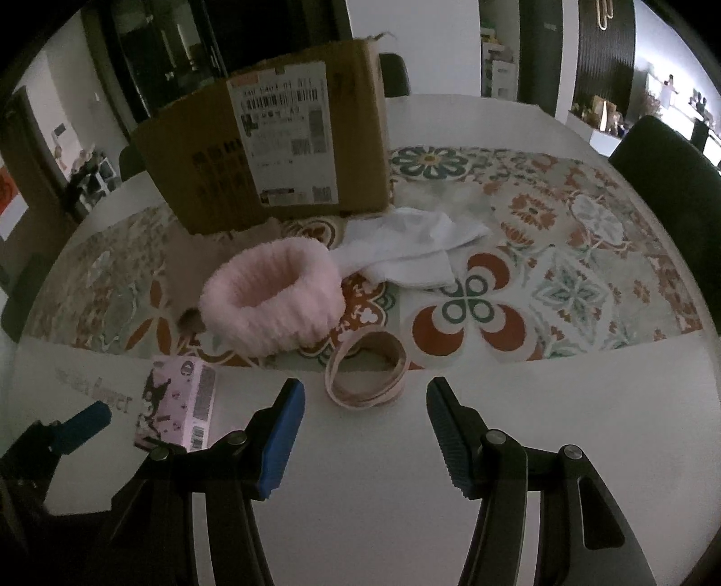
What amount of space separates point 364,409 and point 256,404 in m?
0.070

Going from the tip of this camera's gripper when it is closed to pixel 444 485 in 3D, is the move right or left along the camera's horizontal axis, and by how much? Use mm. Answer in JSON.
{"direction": "right", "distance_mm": 41}

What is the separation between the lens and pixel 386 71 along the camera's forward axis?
43.9cm

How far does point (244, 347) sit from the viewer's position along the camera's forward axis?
145 millimetres

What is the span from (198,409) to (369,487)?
0.372ft

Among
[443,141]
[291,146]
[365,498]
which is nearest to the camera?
[365,498]

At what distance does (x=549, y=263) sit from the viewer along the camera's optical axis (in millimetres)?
186

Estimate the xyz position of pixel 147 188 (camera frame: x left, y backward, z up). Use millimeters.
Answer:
(506, -454, 284)

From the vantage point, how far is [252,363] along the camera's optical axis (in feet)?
0.578

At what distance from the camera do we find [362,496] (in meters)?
0.124

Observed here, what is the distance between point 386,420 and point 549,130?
533 mm

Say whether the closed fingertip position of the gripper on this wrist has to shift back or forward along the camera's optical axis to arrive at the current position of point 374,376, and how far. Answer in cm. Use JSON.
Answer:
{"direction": "forward", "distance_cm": 3.2}

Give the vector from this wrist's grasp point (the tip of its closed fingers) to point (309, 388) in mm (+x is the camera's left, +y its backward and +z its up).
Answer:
(34, -33, -11)

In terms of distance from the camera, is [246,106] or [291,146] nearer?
[246,106]

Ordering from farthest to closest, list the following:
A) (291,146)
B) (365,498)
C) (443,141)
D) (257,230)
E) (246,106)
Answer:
(443,141) > (257,230) > (291,146) > (246,106) > (365,498)

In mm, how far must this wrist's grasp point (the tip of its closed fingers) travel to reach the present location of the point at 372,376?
32

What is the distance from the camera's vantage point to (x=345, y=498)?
0.124 m

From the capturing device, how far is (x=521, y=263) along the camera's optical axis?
19.0 centimetres

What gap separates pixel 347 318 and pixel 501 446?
0.136m

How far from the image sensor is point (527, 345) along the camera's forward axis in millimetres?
155

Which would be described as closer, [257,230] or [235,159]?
[235,159]

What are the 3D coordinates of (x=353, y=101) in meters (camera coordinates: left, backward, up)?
(0.008, -0.151, 0.143)

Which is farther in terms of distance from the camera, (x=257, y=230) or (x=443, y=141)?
(x=443, y=141)

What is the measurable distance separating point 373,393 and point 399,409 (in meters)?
0.018

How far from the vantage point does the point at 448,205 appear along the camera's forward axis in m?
0.236

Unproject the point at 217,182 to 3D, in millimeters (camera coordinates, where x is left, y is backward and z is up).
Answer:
(135, -210, 117)

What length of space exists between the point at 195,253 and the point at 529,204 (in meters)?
0.328
